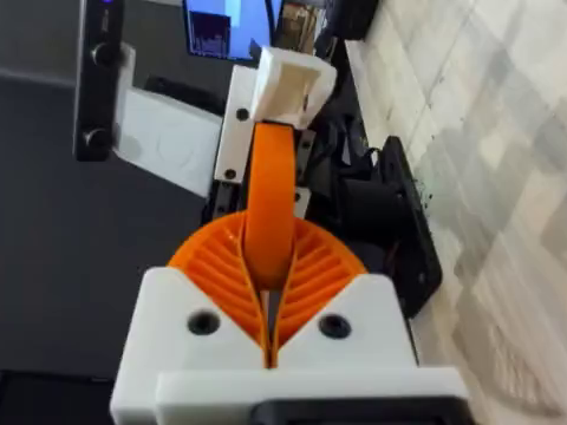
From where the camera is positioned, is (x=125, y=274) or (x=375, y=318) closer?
(x=375, y=318)

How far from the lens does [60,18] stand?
9.056 feet

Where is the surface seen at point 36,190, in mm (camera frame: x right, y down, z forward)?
(-1450, -128, 2441)

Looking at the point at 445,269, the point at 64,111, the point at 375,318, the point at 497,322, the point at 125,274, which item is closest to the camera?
the point at 375,318

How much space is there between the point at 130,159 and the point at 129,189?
2.483 m

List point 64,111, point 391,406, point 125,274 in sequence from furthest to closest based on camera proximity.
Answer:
1. point 64,111
2. point 125,274
3. point 391,406

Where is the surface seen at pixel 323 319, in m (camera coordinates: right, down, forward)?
(0.013, 0.035, 0.143)

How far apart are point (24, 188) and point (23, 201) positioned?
95 mm

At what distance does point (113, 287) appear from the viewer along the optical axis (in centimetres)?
221.5

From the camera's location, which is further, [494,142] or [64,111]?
[64,111]

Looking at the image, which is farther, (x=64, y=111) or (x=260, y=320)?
(x=64, y=111)

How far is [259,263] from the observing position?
0.170 meters

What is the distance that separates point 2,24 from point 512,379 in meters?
3.443

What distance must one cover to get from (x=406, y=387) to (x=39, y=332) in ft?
7.348

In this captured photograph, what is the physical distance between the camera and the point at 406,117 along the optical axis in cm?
48.2

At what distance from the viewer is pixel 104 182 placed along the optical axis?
2.626 m

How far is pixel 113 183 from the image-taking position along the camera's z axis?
2.642m

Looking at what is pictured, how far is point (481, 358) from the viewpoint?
303 mm

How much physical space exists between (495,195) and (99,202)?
253.9 centimetres

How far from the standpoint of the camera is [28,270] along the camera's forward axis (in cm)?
212.8

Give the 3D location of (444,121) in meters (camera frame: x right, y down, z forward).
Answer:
(0.144, -0.083, 0.397)

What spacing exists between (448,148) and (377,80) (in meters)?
0.247

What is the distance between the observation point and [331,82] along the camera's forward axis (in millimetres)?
221
